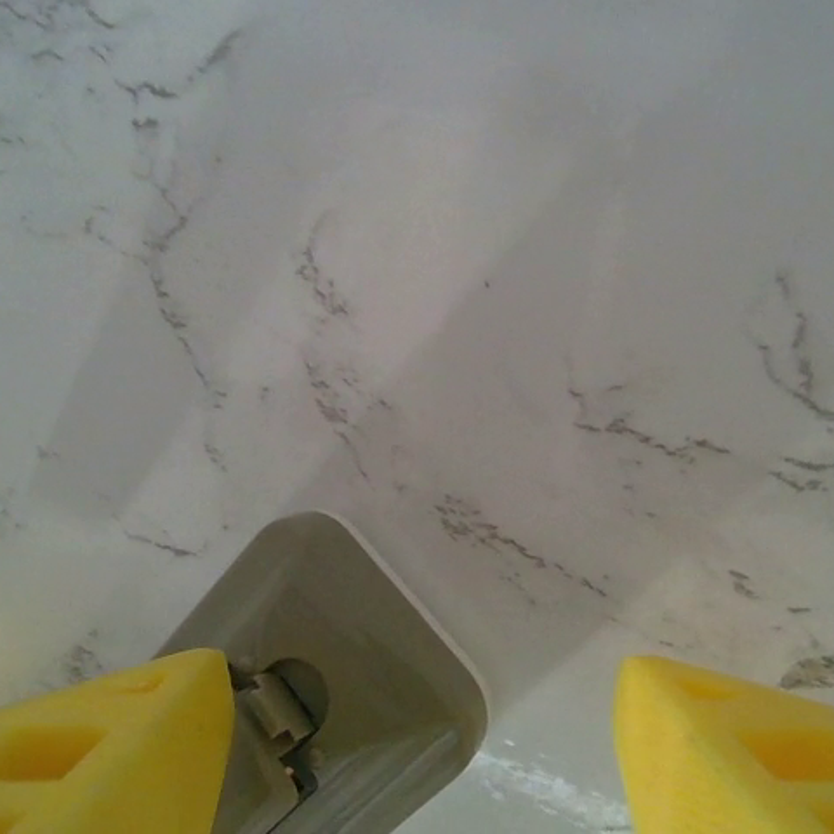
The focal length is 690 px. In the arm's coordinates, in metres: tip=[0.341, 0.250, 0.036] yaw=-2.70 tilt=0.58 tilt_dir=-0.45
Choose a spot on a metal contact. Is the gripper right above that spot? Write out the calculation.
Metal contact: pixel (277, 709)
Where the gripper would land: (444, 667)
Error right in the image ≈ -0.022 m
Error up in the image ≈ -0.006 m
Image right, in the arm's axes = (cos(yaw), sin(yaw)) = (cos(-2.70), sin(-2.70)) = (-0.904, -0.427)
Image up, in the arm's axes = (-sin(yaw), cos(yaw)) = (0.427, -0.904)
Move = error right × image right + error up × image up = -0.022 × (-0.904, -0.427) + (-0.006) × (0.427, -0.904) = (0.017, 0.015) m
Goal = tip + move = (0.341, 0.250) + (0.017, 0.015) = (0.358, 0.265) m
Length of the move = √(0.017² + 0.015²) = 0.023 m
Lined up (within 0.02 m)? 0.023 ≥ 0.02, so no
